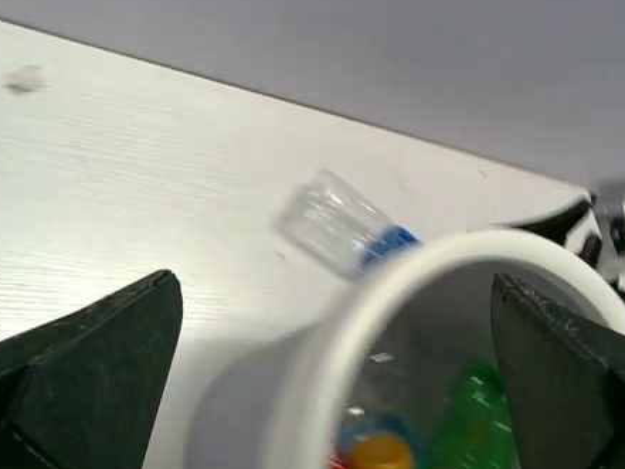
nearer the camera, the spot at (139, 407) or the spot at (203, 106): spot at (139, 407)
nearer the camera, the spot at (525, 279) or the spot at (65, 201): spot at (525, 279)
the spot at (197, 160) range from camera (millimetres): 524
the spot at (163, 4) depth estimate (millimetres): 457
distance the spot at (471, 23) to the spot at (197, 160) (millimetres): 273
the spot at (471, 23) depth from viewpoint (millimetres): 460
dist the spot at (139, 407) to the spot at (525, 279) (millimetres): 243
